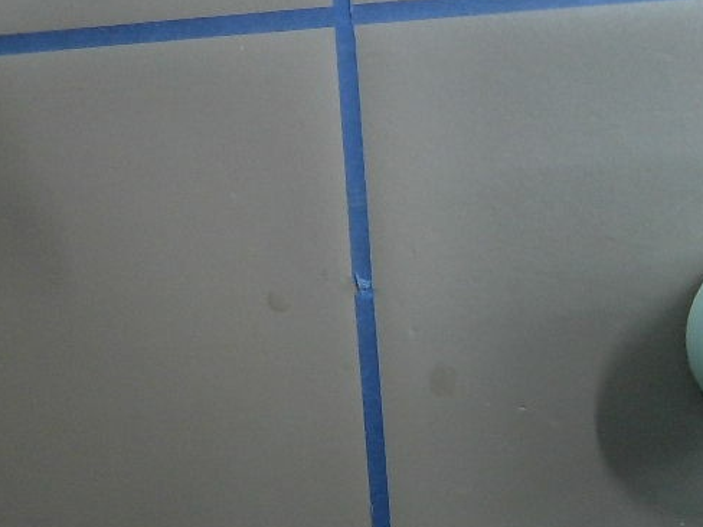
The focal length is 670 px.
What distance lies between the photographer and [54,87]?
32.7cm

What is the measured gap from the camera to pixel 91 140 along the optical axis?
1.079 feet

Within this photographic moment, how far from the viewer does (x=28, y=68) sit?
32.6 cm

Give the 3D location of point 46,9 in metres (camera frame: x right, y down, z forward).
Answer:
(-0.149, -0.125, 0.325)

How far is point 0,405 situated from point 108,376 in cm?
5.8

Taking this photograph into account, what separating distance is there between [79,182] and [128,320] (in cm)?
7.3

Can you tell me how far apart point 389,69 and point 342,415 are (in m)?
0.174

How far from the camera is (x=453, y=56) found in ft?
1.095

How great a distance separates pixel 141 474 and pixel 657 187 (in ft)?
0.976

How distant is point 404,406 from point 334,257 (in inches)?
3.32

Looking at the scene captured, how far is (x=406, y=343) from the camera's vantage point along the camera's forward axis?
340 millimetres

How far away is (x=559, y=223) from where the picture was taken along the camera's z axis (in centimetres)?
34.0

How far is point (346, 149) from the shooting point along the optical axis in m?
0.334

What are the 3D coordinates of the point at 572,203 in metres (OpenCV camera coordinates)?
(0.109, -0.029, 0.339)

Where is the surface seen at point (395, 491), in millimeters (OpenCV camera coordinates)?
(23, 118, 343)

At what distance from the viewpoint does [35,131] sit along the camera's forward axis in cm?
32.8

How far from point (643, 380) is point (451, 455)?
10.4cm

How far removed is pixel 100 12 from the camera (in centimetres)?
32.6
